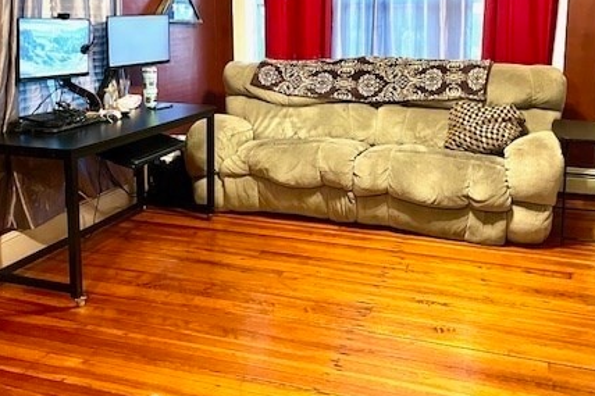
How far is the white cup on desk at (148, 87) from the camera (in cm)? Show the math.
Edge pixels: (149, 66), (150, 108)
Physical span ≈ 25.5 cm
Apparent span = sqrt((150 - 149)^2 + (108 - 66)^2) = 42 px
Focal length ≈ 650 px
Distance = focal length * physical span / apparent span = 650 * 25.5 / 42 = 394.6 cm
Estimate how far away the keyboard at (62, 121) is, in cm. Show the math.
Edge pixels: (17, 131), (96, 111)
Physical span ≈ 38.8 cm
Apparent span = sqrt((96 - 17)^2 + (131 - 111)^2) = 81 px
Distance = focal length * physical span / apparent span = 650 * 38.8 / 81 = 311.4 cm
